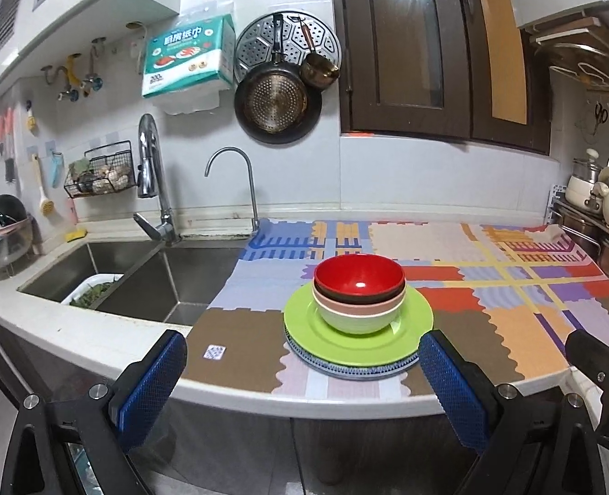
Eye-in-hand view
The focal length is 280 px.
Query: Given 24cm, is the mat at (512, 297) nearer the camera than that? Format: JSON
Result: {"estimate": false}
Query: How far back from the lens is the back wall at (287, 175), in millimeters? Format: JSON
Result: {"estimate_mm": 747}
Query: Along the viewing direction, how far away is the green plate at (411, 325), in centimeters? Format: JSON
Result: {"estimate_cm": 36.4}
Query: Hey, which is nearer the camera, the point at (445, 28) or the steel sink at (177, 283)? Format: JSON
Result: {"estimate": "point at (445, 28)"}
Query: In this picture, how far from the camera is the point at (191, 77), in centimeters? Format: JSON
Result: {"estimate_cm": 53.1}
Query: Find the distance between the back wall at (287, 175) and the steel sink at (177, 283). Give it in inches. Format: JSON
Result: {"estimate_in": 17.8}
